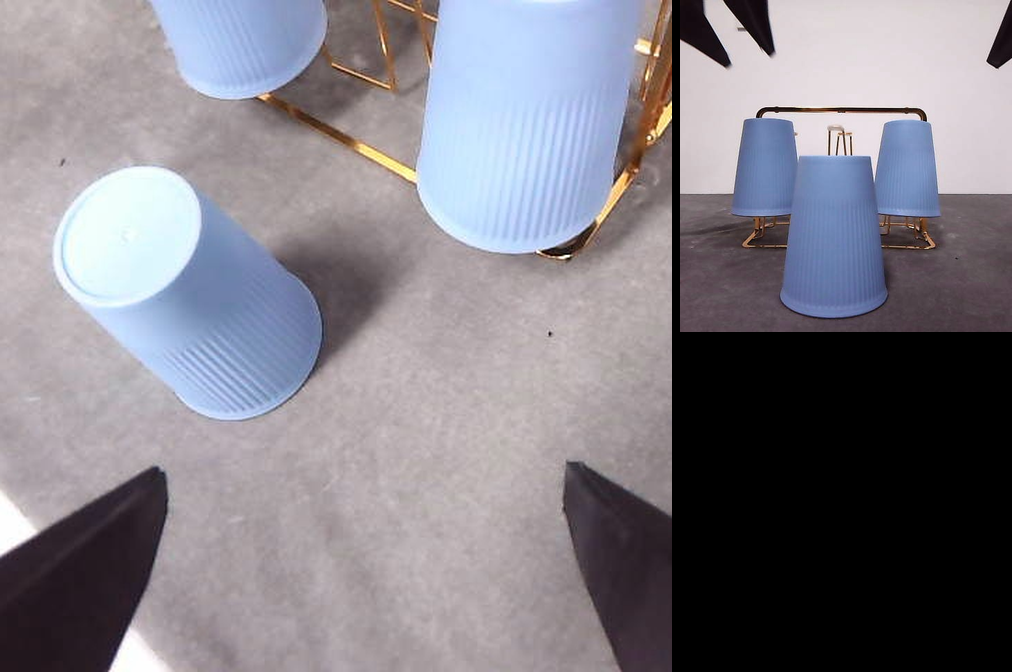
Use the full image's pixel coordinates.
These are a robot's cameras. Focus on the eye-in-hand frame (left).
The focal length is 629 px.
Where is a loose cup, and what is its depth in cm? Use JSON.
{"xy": [179, 287], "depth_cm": 21.6}
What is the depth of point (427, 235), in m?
0.32
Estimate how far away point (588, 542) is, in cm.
11.0
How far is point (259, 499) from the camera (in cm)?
28.8
